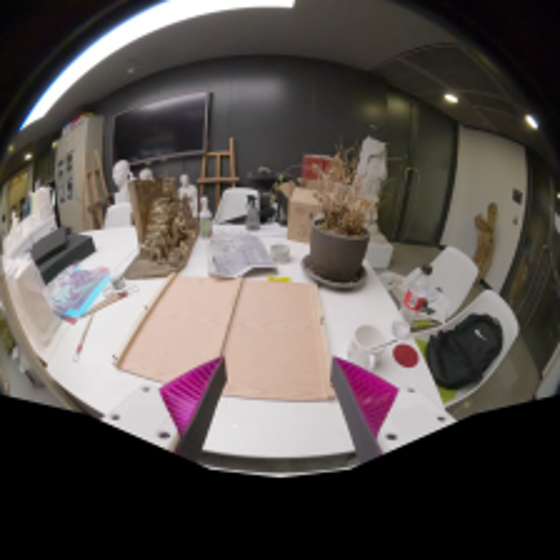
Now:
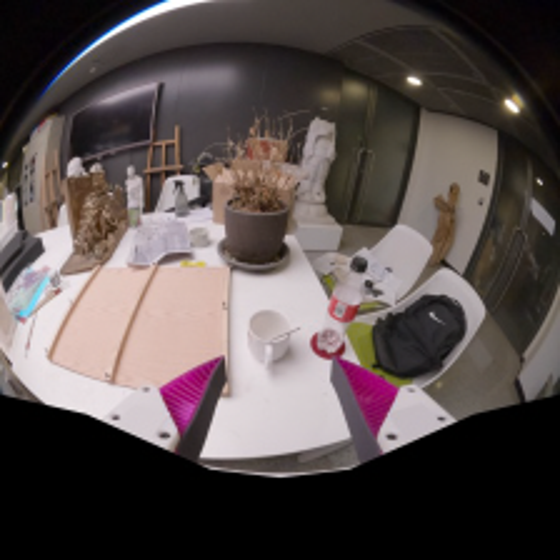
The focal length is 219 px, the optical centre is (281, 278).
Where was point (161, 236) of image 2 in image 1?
[238, 248]
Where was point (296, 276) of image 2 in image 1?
[373, 295]
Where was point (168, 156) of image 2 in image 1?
[223, 167]
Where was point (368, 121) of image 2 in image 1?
[413, 139]
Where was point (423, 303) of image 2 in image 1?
[471, 321]
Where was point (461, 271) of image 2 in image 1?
[497, 290]
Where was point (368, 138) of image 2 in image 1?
[414, 157]
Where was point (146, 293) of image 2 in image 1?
[237, 305]
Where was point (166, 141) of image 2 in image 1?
[220, 152]
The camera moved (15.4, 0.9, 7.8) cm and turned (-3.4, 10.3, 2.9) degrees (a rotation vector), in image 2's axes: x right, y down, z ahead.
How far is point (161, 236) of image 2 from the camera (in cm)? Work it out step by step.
Same point in image 1: (238, 248)
Lens distortion: too large to triangulate
Depth by eye ≈ 85.9 cm
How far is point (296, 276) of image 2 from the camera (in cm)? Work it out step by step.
Same point in image 1: (373, 295)
Lens distortion: too large to triangulate
Depth by eye ≈ 74.5 cm
